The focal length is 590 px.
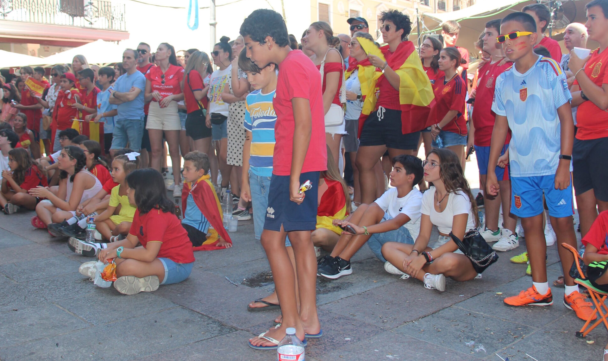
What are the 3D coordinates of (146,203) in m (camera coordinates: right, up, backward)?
(-1.18, -0.17, -4.45)

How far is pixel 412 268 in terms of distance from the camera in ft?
14.1

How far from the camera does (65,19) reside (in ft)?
76.7

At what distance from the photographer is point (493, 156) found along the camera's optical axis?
3.94 metres

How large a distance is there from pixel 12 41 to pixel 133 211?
19637 millimetres

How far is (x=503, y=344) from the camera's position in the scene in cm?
324

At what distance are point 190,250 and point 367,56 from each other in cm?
243

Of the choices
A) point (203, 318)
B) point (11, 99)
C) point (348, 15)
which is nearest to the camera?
point (203, 318)

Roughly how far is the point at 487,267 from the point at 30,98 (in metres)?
9.00

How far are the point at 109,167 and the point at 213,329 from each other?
5099 mm

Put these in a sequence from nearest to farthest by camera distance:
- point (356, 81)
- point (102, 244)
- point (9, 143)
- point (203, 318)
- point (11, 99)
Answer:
point (203, 318), point (102, 244), point (356, 81), point (9, 143), point (11, 99)

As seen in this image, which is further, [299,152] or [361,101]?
[361,101]

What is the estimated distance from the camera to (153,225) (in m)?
4.36

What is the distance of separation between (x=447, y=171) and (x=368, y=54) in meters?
1.53

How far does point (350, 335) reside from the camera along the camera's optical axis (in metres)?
3.41

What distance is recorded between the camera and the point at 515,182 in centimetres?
384

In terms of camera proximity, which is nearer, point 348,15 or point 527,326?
point 527,326

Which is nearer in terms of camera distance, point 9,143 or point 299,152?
point 299,152

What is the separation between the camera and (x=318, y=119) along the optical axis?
3.27 m

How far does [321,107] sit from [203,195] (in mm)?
2557

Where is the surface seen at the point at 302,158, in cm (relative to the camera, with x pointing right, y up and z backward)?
(-1, 12, -306)

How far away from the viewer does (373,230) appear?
4.65m

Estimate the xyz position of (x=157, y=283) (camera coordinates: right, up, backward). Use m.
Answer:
(-1.07, -0.75, -4.34)
